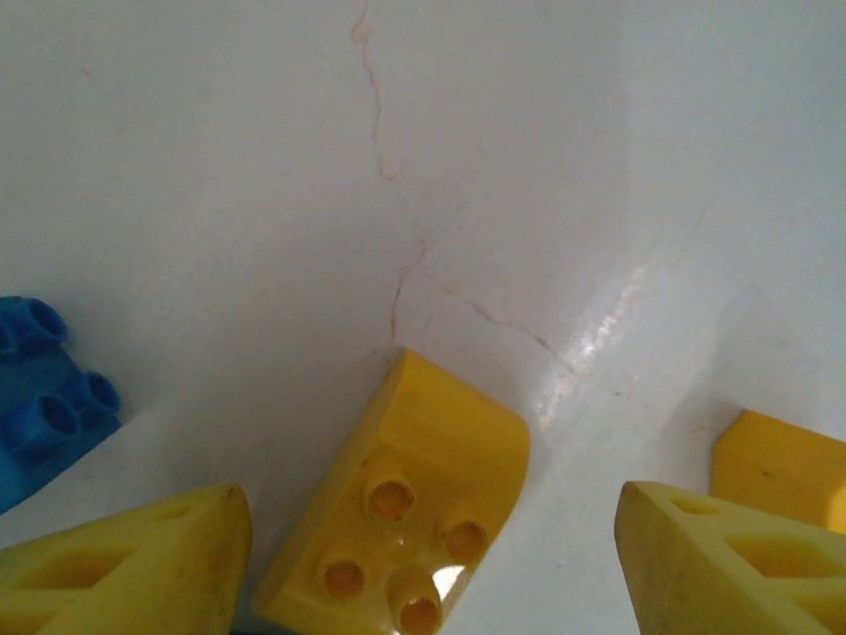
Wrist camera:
To come in line with the stationary gripper, must the yellow brick seen at column 773, row 466 move to the left?
Options: Yes | No
Answer:
Yes
Work out the camera-relative left/right, up/down and forward/back move that takes the yellow lego seen at column 413, row 503 to the spot where the yellow brick seen at column 773, row 466 is.
Options: 8 cm to the right, then 0 cm up, then 2 cm forward | 8 cm to the left, then 0 cm up, then 2 cm forward
Answer:
8 cm to the right, then 0 cm up, then 2 cm forward
